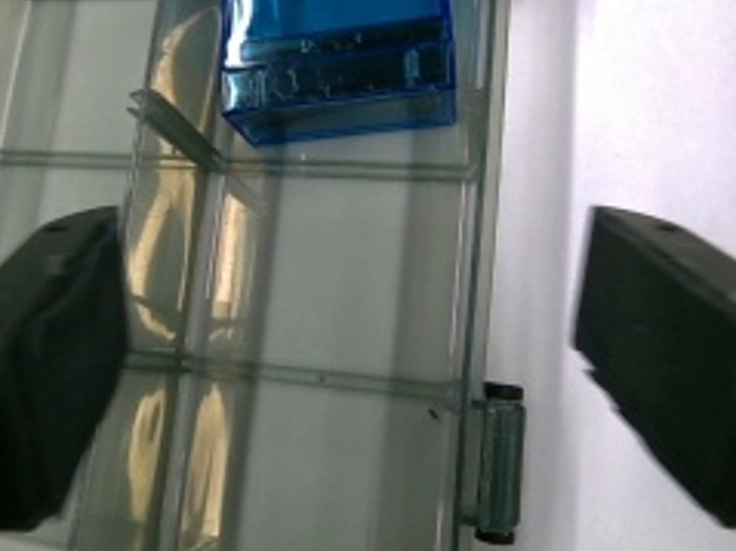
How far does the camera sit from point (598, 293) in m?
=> 0.099 m.
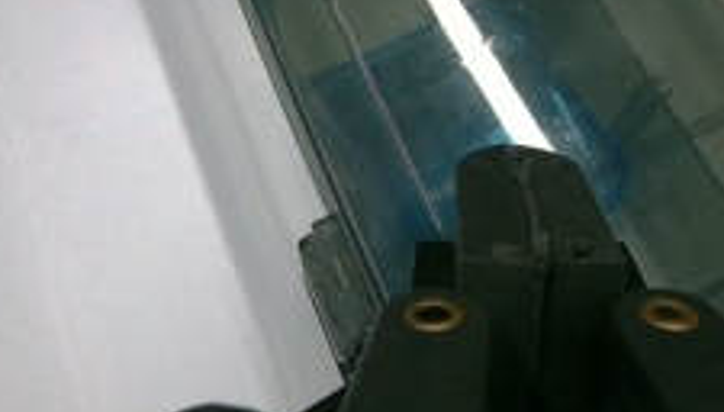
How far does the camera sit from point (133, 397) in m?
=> 0.150 m.
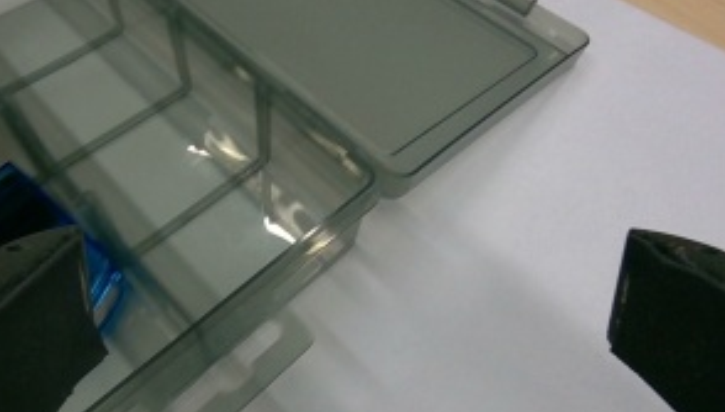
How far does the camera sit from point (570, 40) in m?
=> 0.253 m.
